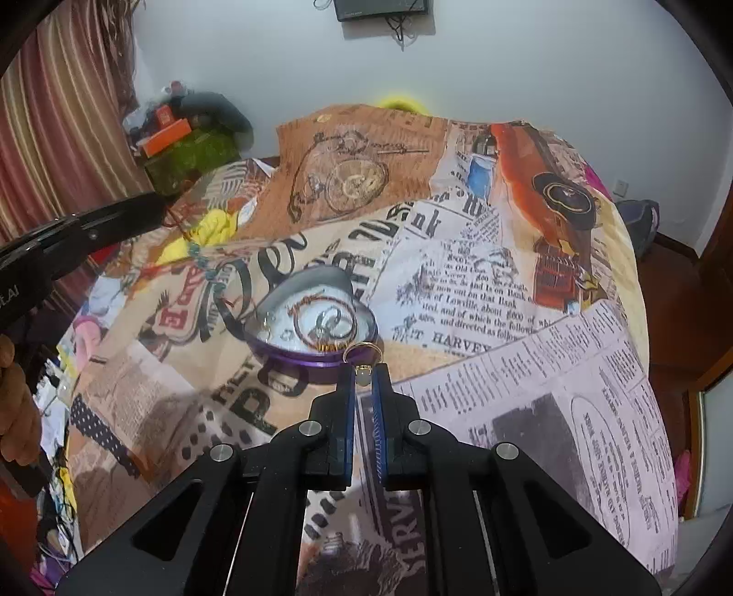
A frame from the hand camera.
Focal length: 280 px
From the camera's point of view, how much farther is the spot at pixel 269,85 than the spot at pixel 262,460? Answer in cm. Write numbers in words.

One hundred six centimetres.

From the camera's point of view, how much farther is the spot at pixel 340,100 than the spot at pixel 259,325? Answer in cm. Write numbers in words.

Ninety-three centimetres.

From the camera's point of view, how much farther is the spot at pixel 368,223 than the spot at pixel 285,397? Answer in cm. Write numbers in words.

Twelve centimetres.

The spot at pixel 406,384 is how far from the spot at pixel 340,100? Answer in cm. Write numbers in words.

One hundred forty-two centimetres.

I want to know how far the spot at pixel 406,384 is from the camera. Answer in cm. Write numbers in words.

Nineteen centimetres.

